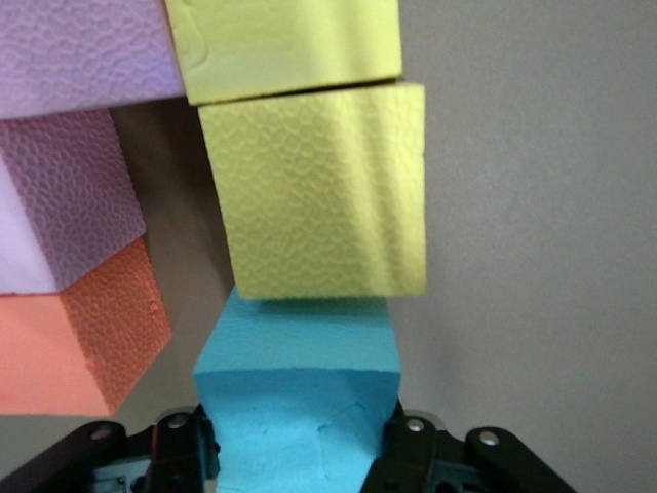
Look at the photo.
With the gripper opened to 4.1 inches, will the yellow block @ 318,172 fit between the fingers? Answer: Yes
the orange block @ 78,346 vs the purple block @ 74,55, which is further away Answer: The orange block
